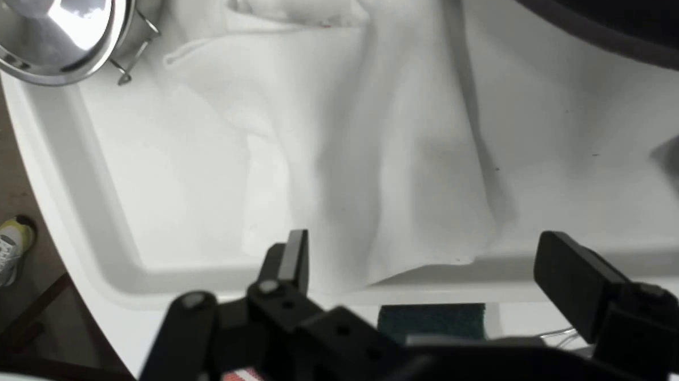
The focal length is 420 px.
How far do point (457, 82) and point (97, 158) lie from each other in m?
0.24

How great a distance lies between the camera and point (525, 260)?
24.2 cm

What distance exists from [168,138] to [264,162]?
6.6cm

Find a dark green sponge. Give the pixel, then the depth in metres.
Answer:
(432, 322), 0.254 metres

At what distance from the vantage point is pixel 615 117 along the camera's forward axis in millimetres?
211

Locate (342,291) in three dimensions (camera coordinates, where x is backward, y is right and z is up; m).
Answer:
(-0.243, 0.001, -0.059)

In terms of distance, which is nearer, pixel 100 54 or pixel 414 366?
pixel 414 366

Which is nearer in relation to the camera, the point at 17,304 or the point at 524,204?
the point at 524,204

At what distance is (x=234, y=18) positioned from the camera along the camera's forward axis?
0.726ft

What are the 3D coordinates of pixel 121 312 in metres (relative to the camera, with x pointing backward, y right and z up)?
(-0.336, -0.175, -0.098)

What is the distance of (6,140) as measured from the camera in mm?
1241

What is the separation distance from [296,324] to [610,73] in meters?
0.20

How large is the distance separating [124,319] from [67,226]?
0.10 metres

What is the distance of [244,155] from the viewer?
26.3 centimetres

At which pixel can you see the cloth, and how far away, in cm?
(375,134), 22.5 cm

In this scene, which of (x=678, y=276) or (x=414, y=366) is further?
(x=678, y=276)

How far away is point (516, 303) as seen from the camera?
25.5 cm

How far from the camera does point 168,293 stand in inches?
11.36

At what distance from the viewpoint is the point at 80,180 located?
0.28 meters
